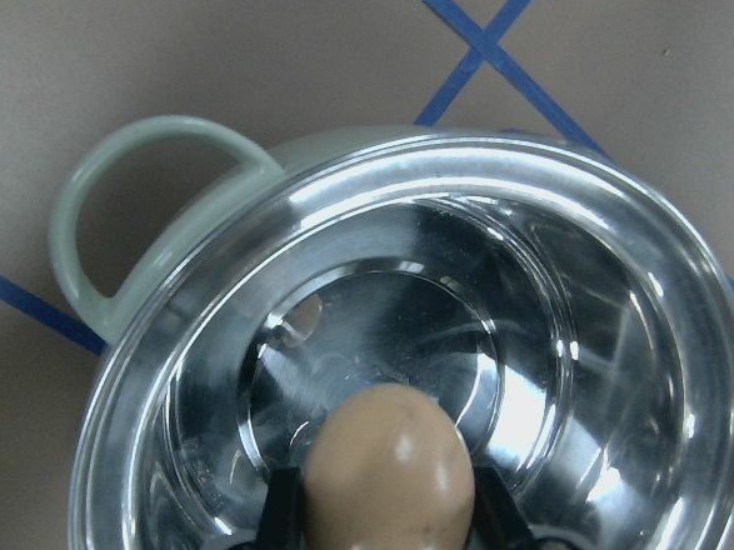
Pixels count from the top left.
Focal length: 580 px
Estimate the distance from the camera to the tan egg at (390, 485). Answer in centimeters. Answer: 13.3 cm
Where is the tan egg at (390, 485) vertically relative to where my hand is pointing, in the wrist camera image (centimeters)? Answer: 1.6 cm up
